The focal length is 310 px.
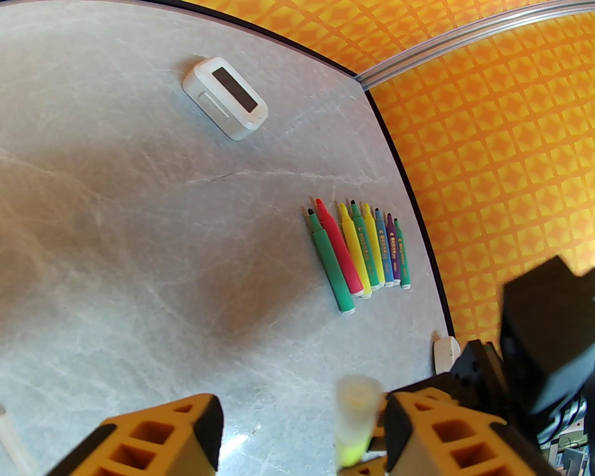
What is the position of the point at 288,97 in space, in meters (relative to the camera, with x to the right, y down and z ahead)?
(-0.010, -0.205, 0.382)

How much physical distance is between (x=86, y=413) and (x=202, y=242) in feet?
0.507

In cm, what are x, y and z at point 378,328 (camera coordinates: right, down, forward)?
(10.8, 10.3, 39.8)

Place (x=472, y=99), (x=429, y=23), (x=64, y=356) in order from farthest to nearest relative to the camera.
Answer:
(x=472, y=99), (x=429, y=23), (x=64, y=356)

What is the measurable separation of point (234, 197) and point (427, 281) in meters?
0.477

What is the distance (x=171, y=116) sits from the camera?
23.5cm

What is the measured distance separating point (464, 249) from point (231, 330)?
62.7 cm

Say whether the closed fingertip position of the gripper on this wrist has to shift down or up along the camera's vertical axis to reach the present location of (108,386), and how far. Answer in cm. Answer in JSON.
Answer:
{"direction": "down", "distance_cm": 3.7}

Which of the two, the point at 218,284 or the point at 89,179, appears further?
the point at 218,284

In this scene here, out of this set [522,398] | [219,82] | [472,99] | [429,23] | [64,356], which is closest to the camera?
[522,398]

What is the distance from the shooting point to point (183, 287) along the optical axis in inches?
8.30

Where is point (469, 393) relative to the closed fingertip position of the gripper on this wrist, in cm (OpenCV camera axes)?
(9.7, 3.0, 4.1)

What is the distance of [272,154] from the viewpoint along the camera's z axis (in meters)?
0.325

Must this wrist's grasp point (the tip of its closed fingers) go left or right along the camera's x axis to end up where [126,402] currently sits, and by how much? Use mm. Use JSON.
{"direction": "left", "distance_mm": 101}

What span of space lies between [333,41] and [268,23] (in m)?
0.163

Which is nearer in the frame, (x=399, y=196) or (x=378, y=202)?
(x=378, y=202)

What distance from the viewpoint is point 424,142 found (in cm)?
66.2

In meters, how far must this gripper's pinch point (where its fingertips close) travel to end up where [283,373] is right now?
0.178

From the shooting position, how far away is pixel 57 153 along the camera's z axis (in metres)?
0.153

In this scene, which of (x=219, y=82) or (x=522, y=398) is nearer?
(x=522, y=398)

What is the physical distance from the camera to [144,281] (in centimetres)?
18.9

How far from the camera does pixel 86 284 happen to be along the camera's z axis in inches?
6.18

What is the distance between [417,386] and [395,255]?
343 mm

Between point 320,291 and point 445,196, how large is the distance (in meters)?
0.498

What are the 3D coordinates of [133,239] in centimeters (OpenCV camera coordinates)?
(-11.0, -0.7, 19.0)

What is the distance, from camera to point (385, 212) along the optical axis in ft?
1.671

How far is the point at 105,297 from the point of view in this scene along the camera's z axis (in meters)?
0.165
